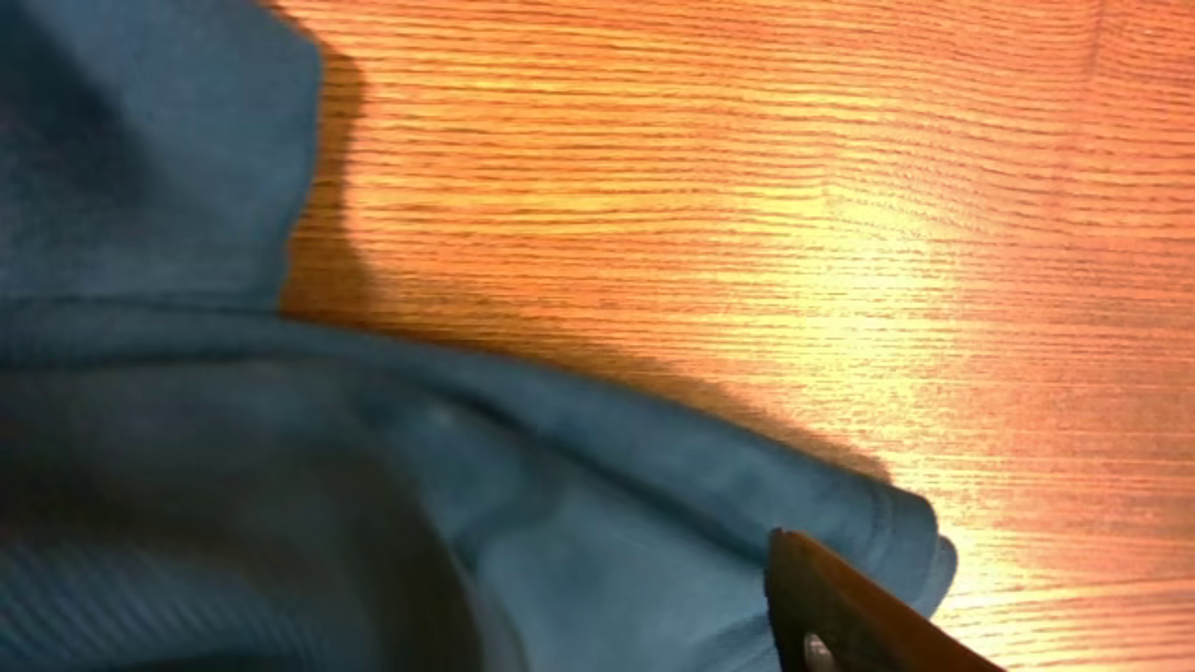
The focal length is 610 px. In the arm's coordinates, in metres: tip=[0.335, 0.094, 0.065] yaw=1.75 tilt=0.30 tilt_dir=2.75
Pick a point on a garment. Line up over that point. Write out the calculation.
Garment: at (254, 437)
Spot straight below the gripper: (549, 415)
Offset right in the picture ≈ -0.073 m
Offset up in the picture ≈ 0.000 m
Picture right, in the arm's axes = (cos(yaw), sin(yaw)) = (cos(1.75), sin(1.75)) = (-0.178, 0.984)
Picture up, in the arm's axes = (-sin(yaw), cos(yaw)) = (-0.984, -0.178)
Move = offset right × picture right + offset up × picture up = -0.073 × (-0.178, 0.984) + 0.000 × (-0.984, -0.178) = (0.013, -0.072) m
Target = tip + move = (0.335, 0.094) + (0.013, -0.072) = (0.348, 0.022) m
Length of the move = √(0.013² + (-0.072)²) = 0.073 m
Lined up to begin with (within 0.02 m)? 0.073 ≥ 0.02, so no
